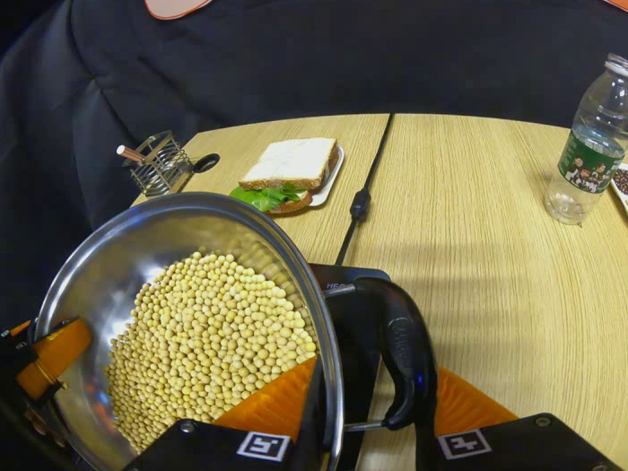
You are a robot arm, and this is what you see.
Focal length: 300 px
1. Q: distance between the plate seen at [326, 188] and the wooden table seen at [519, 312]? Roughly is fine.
24 cm
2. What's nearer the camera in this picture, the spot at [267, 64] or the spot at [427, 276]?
the spot at [427, 276]
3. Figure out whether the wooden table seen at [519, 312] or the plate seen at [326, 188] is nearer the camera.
the wooden table
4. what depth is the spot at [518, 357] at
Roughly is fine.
16 cm
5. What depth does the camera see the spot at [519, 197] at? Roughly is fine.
26 cm
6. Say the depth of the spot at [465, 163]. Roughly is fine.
31 cm
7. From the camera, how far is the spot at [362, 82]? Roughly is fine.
41 cm
